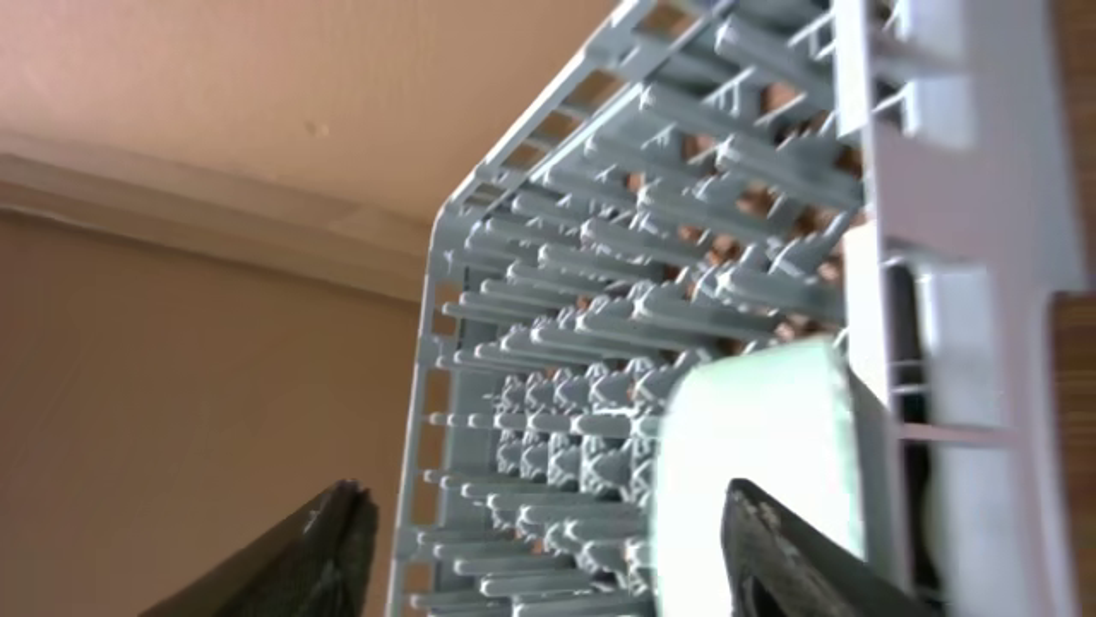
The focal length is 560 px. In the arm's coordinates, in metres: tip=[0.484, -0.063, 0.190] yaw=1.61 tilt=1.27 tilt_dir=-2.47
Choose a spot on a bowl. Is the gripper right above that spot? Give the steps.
Bowl: pixel (752, 463)
Where the gripper would land: (868, 522)
Error right in the image ~ -0.015 m
Error up in the image ~ 0.015 m
Image right, in the arm's axes = (cos(yaw), sin(yaw)) = (cos(1.61), sin(1.61)) = (-0.039, 0.999)
Image up, in the arm's axes = (-sin(yaw), cos(yaw)) = (-0.999, -0.039)
Move = error right * image right + error up * image up = -0.015 * (-0.039, 0.999) + 0.015 * (-0.999, -0.039) = (-0.014, -0.016) m
Goal = tip + move = (0.484, -0.063) + (-0.014, -0.016) = (0.470, -0.079) m
Length of the move = sqrt((-0.014)**2 + (-0.016)**2) = 0.021 m
Lined up (within 0.02 m)? 0.021 >= 0.02, so no
